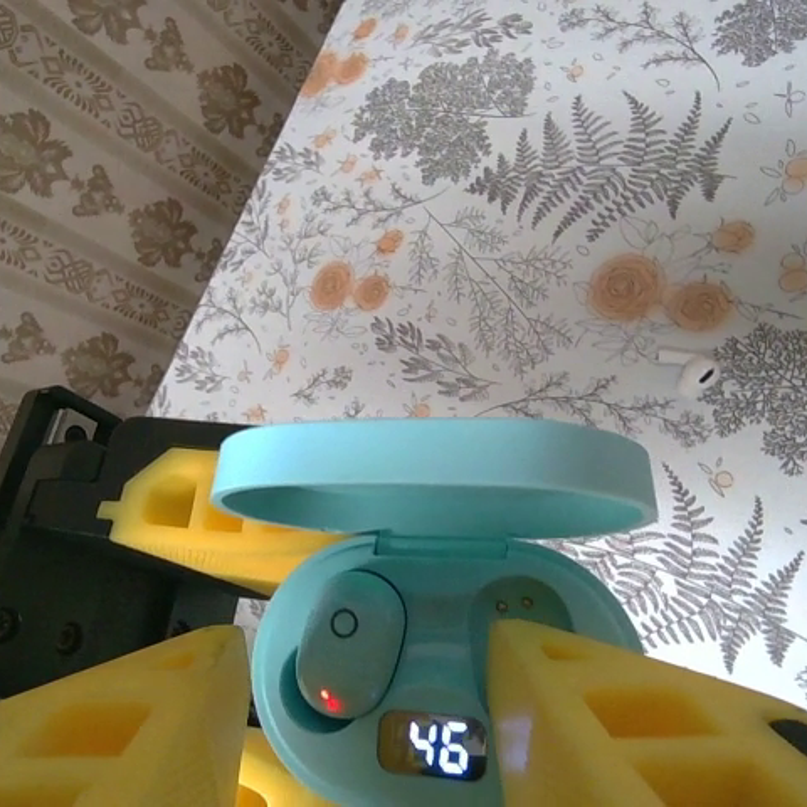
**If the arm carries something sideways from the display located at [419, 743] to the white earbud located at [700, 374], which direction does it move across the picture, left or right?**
right

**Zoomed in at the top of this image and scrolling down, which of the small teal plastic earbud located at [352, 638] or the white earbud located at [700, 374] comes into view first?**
the white earbud

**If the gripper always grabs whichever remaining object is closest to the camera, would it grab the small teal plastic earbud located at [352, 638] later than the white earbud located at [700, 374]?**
no

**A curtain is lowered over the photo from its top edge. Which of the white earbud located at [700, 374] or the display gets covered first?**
the white earbud

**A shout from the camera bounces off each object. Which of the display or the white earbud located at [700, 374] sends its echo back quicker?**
the display

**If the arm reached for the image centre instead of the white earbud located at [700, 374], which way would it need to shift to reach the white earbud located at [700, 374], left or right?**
right

